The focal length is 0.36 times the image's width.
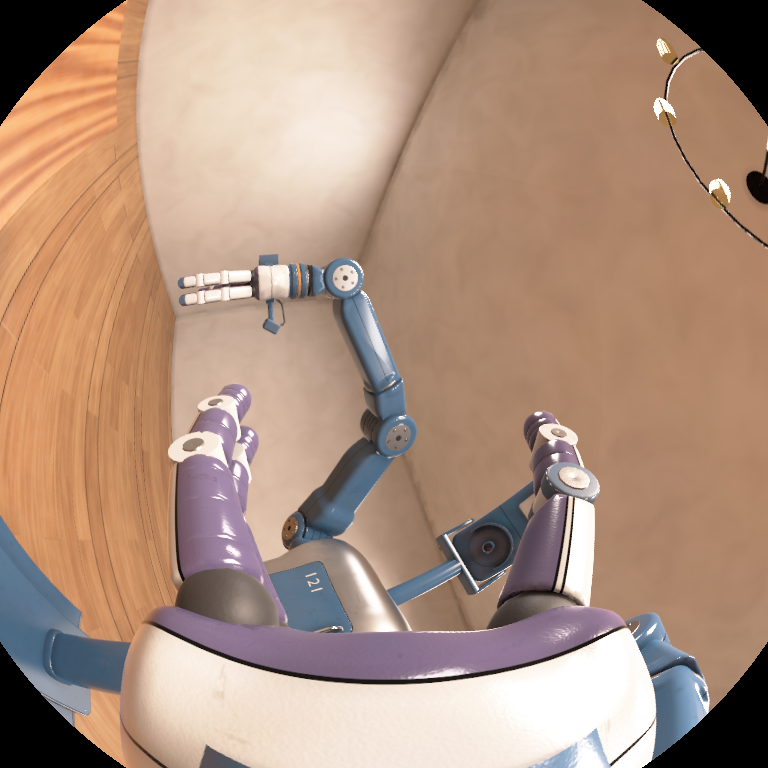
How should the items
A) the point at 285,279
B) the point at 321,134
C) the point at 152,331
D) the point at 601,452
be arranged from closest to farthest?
the point at 285,279 → the point at 601,452 → the point at 321,134 → the point at 152,331

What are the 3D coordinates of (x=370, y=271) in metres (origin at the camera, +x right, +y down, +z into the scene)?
(-0.176, -1.465, 3.428)

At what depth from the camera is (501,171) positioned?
1.398 meters

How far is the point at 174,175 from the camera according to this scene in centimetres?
157.6

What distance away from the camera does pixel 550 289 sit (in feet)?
4.476

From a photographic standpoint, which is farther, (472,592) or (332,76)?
(332,76)

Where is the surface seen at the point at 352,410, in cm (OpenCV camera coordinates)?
(-38.9, 32.8, 342.3)

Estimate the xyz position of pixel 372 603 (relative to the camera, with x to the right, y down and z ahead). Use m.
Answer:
(-0.018, 0.350, 0.349)

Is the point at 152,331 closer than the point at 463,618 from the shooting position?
Yes

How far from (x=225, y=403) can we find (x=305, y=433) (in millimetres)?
3158

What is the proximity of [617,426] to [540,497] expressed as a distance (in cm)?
157.4

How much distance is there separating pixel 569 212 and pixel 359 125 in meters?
2.153

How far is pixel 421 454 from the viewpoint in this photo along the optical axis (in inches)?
117.91

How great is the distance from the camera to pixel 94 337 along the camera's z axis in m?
1.091

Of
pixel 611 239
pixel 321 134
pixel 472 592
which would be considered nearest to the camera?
pixel 472 592

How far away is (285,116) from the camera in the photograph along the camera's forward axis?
5.130 ft

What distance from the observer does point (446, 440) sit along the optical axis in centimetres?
254.5

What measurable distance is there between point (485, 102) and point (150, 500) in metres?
4.088

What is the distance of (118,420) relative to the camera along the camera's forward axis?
1.348 meters

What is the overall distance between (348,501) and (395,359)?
271.4cm

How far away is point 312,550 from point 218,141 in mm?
3047

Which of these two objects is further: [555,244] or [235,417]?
[555,244]

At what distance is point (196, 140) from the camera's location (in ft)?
4.567
